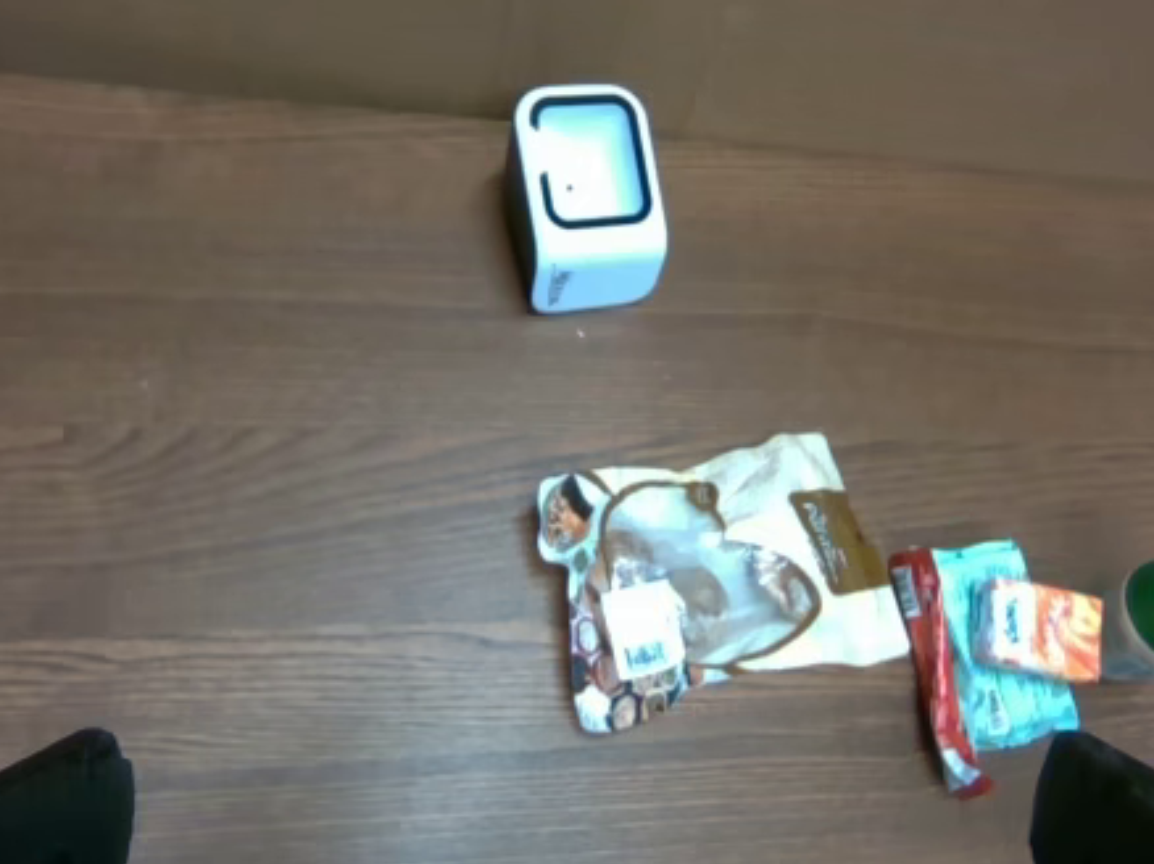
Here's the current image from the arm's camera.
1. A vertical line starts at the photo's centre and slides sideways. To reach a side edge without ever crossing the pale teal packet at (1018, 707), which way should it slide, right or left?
left
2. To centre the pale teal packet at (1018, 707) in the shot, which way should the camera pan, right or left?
right
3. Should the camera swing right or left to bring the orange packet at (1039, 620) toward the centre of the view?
right
